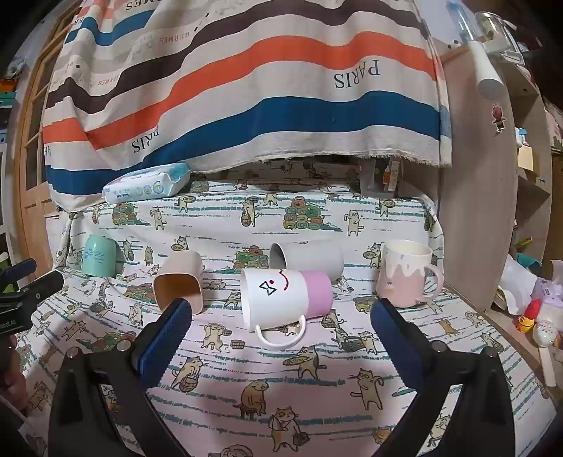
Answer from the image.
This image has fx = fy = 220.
pixel <311, 383>-pixel <385, 156> closer to camera: Pixel <311, 383>.
depth at pixel <258, 85>: 32.0 centimetres.
lens-to-pixel <297, 68> distance: 29.8 centimetres.
pixel <420, 95> observed depth: 27.3 centimetres.
pixel <404, 108> depth (from camera): 27.8 centimetres.
